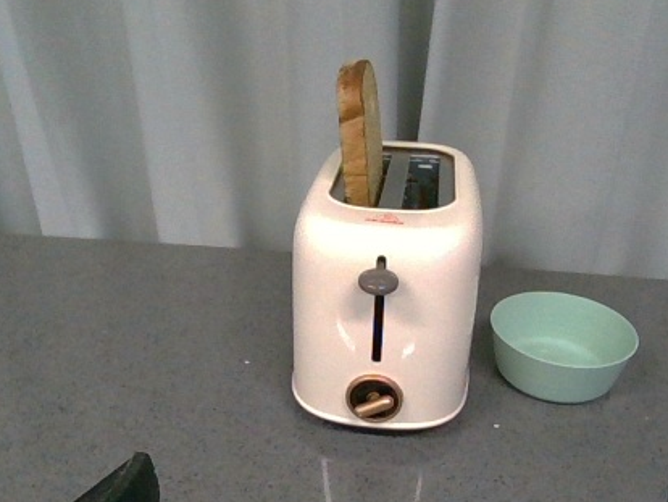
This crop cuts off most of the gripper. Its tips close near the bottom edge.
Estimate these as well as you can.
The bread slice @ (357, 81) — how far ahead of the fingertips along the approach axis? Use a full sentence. In the pointing direction, the distance still to close between the jaws and the bread slice @ (357, 81) is 396 millimeters.
